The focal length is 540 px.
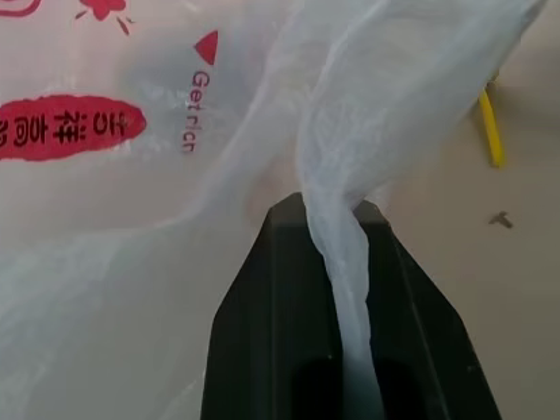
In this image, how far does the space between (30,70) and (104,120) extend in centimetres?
3.1

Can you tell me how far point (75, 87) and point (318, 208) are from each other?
127 mm

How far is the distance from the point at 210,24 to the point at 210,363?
133mm

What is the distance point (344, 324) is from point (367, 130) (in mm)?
28

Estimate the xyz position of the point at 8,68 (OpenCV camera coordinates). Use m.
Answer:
(-0.089, -0.046, 0.168)

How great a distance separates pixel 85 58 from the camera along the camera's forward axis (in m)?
0.17

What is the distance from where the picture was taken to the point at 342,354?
63 mm

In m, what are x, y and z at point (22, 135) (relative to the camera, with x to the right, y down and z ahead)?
(-0.082, -0.024, 0.166)

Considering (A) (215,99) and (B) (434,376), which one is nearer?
(B) (434,376)

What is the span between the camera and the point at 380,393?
0.06 m

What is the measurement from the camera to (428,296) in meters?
0.07

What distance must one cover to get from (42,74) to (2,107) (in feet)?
0.05

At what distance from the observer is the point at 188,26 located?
16.9 cm

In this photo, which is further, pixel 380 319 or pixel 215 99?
pixel 215 99

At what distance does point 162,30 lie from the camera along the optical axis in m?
0.17

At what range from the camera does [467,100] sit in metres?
0.09

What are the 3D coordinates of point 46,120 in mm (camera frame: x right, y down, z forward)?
(-75, -29, 167)

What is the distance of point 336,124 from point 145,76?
0.11 m

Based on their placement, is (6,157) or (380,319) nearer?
(380,319)

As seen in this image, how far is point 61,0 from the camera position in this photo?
0.17 metres

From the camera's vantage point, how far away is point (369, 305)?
64 millimetres
